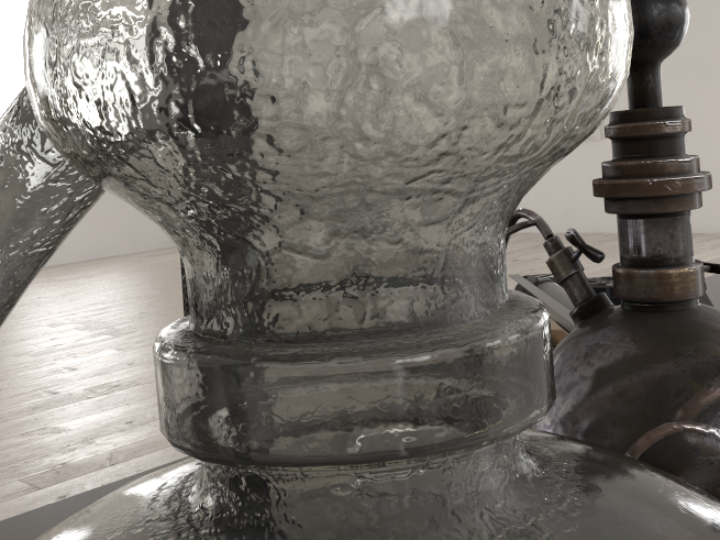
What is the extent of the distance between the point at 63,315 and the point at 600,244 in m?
5.01

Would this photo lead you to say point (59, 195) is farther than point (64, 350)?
No

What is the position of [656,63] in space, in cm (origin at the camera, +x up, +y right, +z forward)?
(9, 12, 41)

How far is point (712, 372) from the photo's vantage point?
0.38 metres

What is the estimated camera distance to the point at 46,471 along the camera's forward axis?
376 centimetres

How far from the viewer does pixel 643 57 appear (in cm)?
40

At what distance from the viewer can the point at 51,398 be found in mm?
4928

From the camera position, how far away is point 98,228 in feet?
40.1

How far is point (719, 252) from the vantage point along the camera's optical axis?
824cm

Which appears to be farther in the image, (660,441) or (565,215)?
(565,215)

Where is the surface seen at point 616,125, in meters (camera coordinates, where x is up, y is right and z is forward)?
(0.06, 0.11, 0.41)

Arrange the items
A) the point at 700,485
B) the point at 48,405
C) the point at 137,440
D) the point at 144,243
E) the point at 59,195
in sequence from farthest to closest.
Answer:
the point at 144,243
the point at 48,405
the point at 137,440
the point at 700,485
the point at 59,195

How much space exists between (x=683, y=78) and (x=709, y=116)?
1.50 ft

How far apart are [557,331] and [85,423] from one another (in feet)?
12.4

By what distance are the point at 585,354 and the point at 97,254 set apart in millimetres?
12296

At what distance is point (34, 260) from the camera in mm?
209

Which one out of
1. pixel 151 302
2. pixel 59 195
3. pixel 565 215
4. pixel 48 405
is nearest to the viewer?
pixel 59 195

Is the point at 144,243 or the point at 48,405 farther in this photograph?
the point at 144,243

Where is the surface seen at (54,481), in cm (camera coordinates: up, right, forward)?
(-77, -113, 364)

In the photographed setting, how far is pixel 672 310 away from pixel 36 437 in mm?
4185

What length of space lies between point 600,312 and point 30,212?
0.30m

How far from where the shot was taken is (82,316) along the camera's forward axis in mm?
7551

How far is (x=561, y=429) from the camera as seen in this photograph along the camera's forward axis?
0.40 meters
